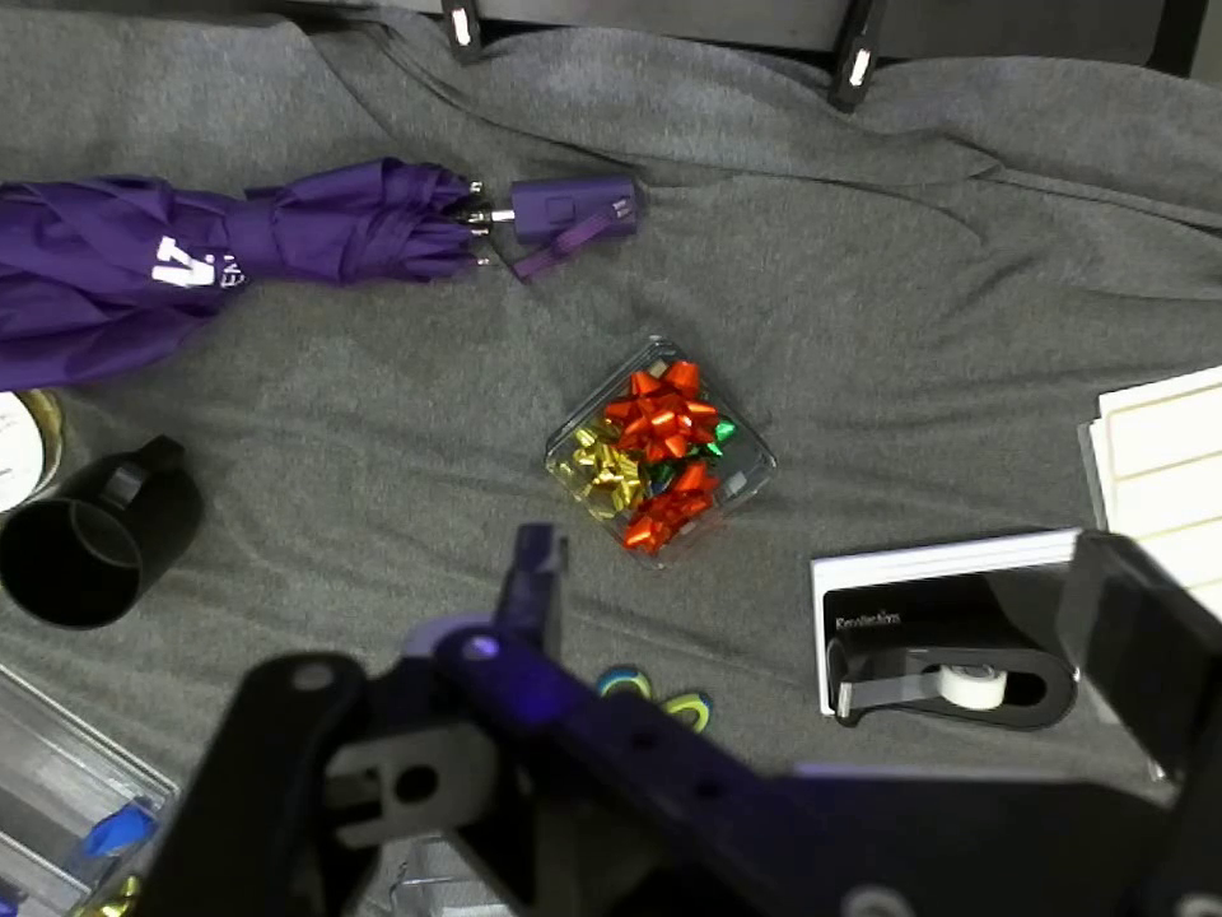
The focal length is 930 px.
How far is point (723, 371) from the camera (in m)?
0.618
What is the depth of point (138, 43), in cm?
53.9
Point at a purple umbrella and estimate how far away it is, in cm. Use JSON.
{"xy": [71, 271], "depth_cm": 50.4}
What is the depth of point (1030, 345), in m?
0.624
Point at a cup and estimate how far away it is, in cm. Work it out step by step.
Position in the image: (88, 543)
Edge pixels: (68, 478), (141, 595)
Size in the image = √((141 − 68)² + (595 − 478)²) = 138 px
Actual size ≈ 8.5 cm
Distance from the camera = focal length × actual size ÷ size in the image = 930 × 8.5 ÷ 138 = 57.3 cm
